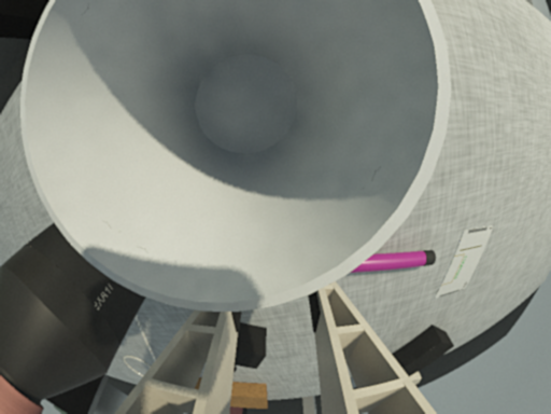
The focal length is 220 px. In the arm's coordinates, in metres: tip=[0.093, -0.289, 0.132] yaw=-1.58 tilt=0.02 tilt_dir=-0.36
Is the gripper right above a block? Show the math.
Block: pixel (251, 345)
Going straight down, the gripper lands at: (275, 224)
Offset right in the image ≈ -0.021 m
Offset up in the image ≈ -0.108 m
Image right, in the arm's axes = (cos(yaw), sin(yaw)) = (cos(-1.58), sin(-1.58)) = (-0.009, -1.000)
Image up, in the arm's axes = (-sin(yaw), cos(yaw)) = (1.000, -0.009)
Move = offset right · image right + offset up · image up = -0.021 · (-0.009, -1.000) + (-0.108) · (1.000, -0.009) = (-0.108, 0.022) m
Target = tip + move = (0.093, -0.289) + (-0.108, 0.022) = (-0.015, -0.267) m
Length of the move = √((-0.108)² + 0.022²) = 0.110 m
Lined up (within 0.02 m)? 0.110 ≥ 0.02, so no
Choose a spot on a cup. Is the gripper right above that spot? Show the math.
Cup: pixel (208, 127)
Going straight down, the gripper lands at: (275, 224)
Offset right in the image ≈ -0.037 m
Offset up in the image ≈ 0.062 m
Image right, in the arm's axes = (cos(yaw), sin(yaw)) = (cos(-1.58), sin(-1.58)) = (-0.009, -1.000)
Image up, in the arm's axes = (-sin(yaw), cos(yaw)) = (1.000, -0.009)
Move = offset right · image right + offset up · image up = -0.037 · (-0.009, -1.000) + 0.062 · (1.000, -0.009) = (0.062, 0.036) m
Target = tip + move = (0.093, -0.289) + (0.062, 0.036) = (0.155, -0.253) m
Length of the move = √(0.062² + 0.036²) = 0.072 m
Lined up (within 0.02 m)? 0.072 ≥ 0.02, so no
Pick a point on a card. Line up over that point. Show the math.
Card: pixel (465, 260)
Going straight down, the gripper lands at: (275, 224)
Offset right in the image ≈ 0.195 m
Offset up in the image ≈ -0.047 m
Image right, in the arm's axes = (cos(yaw), sin(yaw)) = (cos(-1.58), sin(-1.58)) = (-0.009, -1.000)
Image up, in the arm's axes = (-sin(yaw), cos(yaw)) = (1.000, -0.009)
Move = offset right · image right + offset up · image up = 0.195 · (-0.009, -1.000) + (-0.047) · (1.000, -0.009) = (-0.049, -0.195) m
Target = tip + move = (0.093, -0.289) + (-0.049, -0.195) = (0.044, -0.484) m
Length of the move = √((-0.049)² + (-0.195)²) = 0.201 m
Lined up already (within 0.02 m)? 0.201 ≥ 0.02, so no
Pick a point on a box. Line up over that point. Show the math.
Box: pixel (423, 349)
Going straight down, the gripper lands at: (275, 224)
Offset right in the image ≈ 0.188 m
Offset up in the image ≈ -0.175 m
Image right, in the arm's axes = (cos(yaw), sin(yaw)) = (cos(-1.58), sin(-1.58)) = (-0.009, -1.000)
Image up, in the arm's axes = (-sin(yaw), cos(yaw)) = (1.000, -0.009)
Move = offset right · image right + offset up · image up = 0.188 · (-0.009, -1.000) + (-0.175) · (1.000, -0.009) = (-0.177, -0.186) m
Target = tip + move = (0.093, -0.289) + (-0.177, -0.186) = (-0.084, -0.475) m
Length of the move = √((-0.177)² + (-0.186)²) = 0.257 m
Lined up already (within 0.02 m)? 0.257 ≥ 0.02, so no
